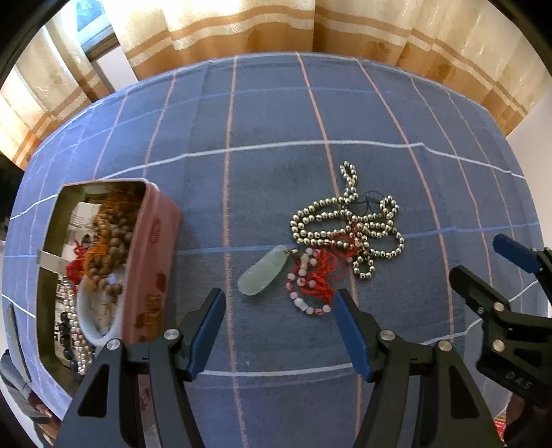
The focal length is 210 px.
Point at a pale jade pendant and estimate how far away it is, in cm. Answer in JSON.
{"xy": [257, 277], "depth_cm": 14.1}
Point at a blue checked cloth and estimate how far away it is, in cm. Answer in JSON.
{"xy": [244, 140], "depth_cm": 18.0}
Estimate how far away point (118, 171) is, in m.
0.178
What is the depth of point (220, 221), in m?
0.159
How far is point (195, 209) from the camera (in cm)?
16.3
